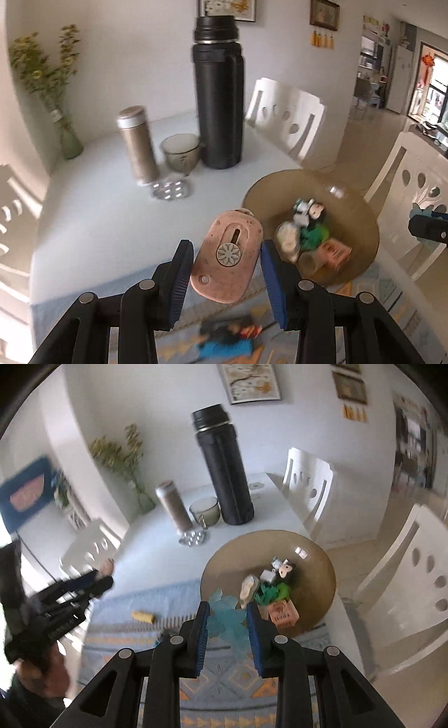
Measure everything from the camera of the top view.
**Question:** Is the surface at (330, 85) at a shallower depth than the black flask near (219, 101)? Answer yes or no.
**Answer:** No

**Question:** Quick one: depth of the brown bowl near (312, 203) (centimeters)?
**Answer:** 41.4 centimeters

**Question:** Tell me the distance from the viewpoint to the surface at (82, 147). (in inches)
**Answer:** 27.3 inches

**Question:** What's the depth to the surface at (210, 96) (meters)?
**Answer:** 0.430 meters

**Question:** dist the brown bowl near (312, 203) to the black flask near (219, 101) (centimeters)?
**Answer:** 29.6 centimeters

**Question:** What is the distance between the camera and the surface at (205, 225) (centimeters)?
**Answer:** 41.9 centimeters

